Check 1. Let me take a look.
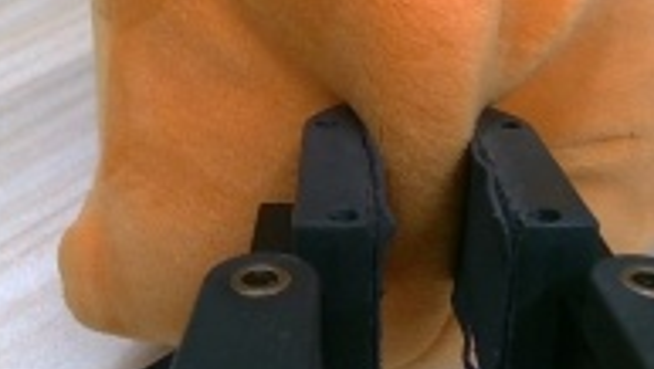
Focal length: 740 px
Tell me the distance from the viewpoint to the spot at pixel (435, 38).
I'd say 8.8 cm.
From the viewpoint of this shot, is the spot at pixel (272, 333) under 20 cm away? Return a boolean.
True
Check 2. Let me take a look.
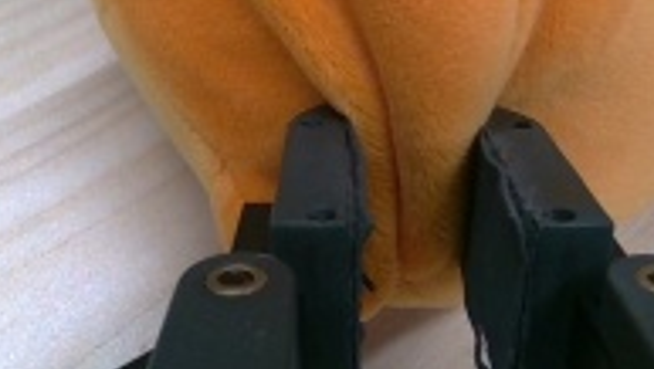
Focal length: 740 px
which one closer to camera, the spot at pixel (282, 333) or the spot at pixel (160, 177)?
The closer one is the spot at pixel (282, 333).
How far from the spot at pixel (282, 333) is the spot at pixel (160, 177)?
About 9.2 cm, straight-line.
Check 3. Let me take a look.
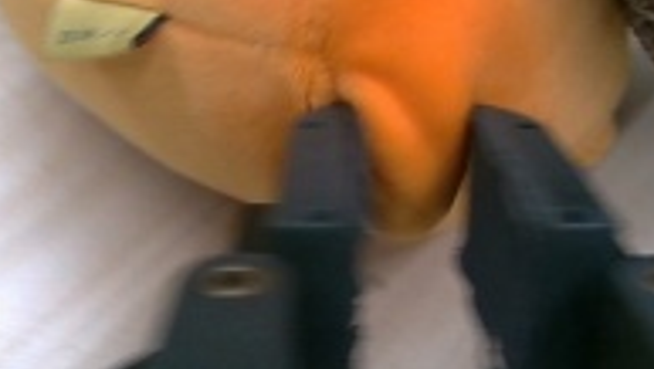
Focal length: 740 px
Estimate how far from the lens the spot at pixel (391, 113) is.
It's about 9.4 cm away.
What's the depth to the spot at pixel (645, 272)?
Close to 6.6 cm.
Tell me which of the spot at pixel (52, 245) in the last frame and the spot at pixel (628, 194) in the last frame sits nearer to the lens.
Should be the spot at pixel (52, 245) in the last frame.
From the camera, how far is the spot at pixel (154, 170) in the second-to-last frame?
Somewhere near 15.1 cm.
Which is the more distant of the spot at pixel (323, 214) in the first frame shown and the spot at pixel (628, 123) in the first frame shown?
My answer is the spot at pixel (628, 123) in the first frame shown.
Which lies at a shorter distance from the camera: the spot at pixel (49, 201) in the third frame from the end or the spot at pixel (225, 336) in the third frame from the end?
The spot at pixel (225, 336) in the third frame from the end sits closer.
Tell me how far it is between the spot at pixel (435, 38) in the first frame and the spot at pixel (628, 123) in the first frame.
Best guess: 4.4 cm.
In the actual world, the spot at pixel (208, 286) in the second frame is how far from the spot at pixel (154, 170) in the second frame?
Looks like 8.5 cm.
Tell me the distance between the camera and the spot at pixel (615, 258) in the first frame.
The depth is 7.3 cm.
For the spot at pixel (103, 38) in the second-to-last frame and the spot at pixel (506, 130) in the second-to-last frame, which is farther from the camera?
The spot at pixel (103, 38) in the second-to-last frame, I'd say.
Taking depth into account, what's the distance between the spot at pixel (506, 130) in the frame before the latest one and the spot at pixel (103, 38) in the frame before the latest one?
I'd say 10.8 cm.
